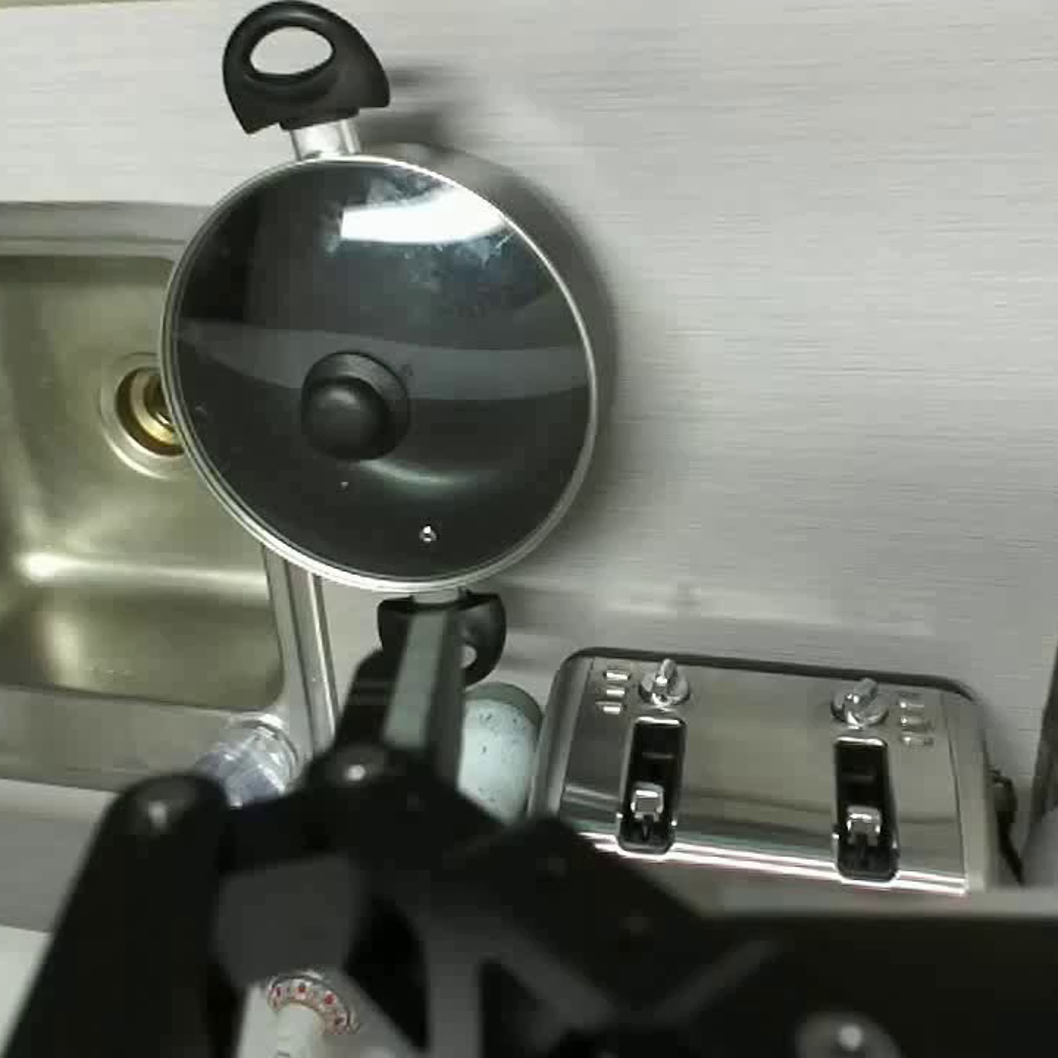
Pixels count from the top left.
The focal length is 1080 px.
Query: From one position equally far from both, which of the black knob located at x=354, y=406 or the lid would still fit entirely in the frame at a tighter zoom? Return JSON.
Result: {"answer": "the black knob"}
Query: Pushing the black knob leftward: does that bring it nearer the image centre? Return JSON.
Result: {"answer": "no"}
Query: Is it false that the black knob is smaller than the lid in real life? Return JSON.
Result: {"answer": "no"}
